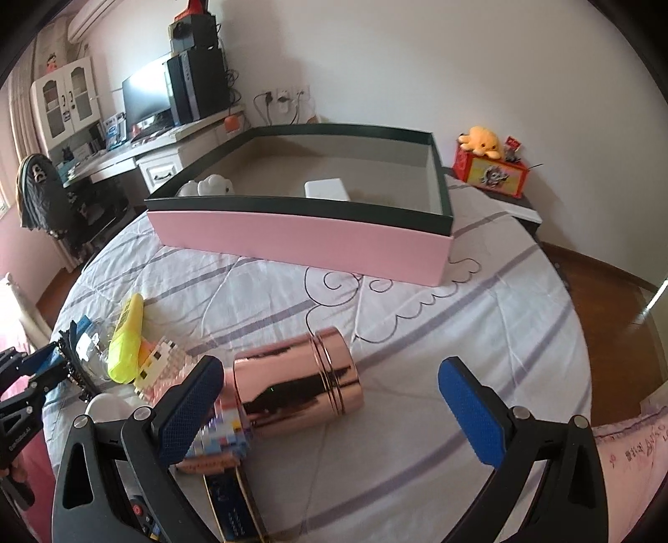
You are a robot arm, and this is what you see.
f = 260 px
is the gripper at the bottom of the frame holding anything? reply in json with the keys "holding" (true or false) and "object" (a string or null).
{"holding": false, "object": null}
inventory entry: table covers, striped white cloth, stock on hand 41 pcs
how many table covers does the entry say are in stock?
the entry lists 41 pcs in stock.
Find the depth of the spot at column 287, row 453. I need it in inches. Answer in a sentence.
Measured from the camera, the spot at column 287, row 453 is 4.3 inches away.
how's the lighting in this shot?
the room is fairly bright and evenly lit, so the things on the table are easy to see.
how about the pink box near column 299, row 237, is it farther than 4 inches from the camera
Yep
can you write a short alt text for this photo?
a robot gripper reaches over a cloth-covered table with a big open box and a pile of small items, with a computer desk in the background.
